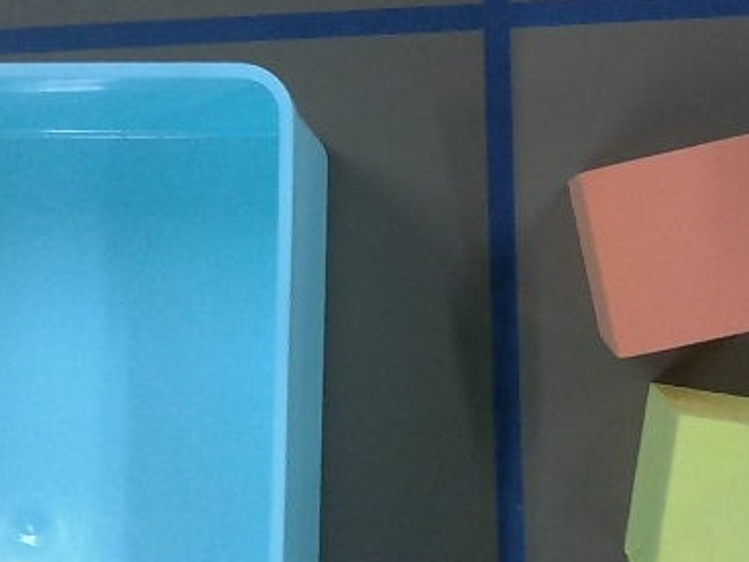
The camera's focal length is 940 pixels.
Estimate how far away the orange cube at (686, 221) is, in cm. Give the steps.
Real size ≈ 5.9 cm
Opposite edges: (671, 153), (712, 336)
Size in pixels = sqrt((712 - 671)^2 + (336 - 153)^2) = 188 px
Distance = focal length * real size / size in pixels = 940 * 5.9 / 188 = 29.5 cm
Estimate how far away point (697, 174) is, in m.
0.295
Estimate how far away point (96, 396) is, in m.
0.361
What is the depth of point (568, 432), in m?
0.355
